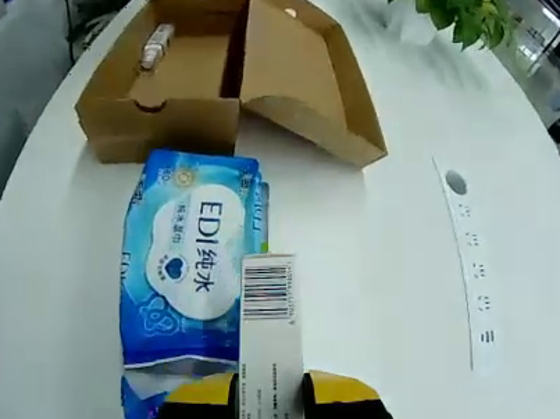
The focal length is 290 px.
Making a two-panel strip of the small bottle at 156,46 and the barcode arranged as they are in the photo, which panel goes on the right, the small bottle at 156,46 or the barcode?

The barcode

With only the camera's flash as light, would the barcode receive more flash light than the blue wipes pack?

Yes

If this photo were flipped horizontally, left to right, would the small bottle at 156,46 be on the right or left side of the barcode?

Right

